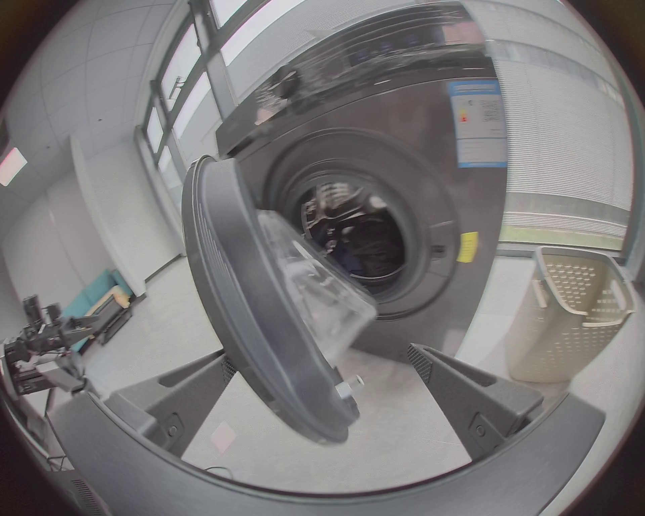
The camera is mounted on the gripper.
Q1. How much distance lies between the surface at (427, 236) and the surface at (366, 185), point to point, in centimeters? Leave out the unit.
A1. 13.1

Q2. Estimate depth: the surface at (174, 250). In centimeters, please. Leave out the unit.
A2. 288.9

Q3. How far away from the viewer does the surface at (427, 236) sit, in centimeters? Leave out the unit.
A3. 26.3

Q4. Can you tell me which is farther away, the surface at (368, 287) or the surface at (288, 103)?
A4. surface at (368, 287)

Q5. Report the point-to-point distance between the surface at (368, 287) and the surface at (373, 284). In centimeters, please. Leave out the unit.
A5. 1.7

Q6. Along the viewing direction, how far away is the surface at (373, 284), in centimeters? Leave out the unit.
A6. 45.4

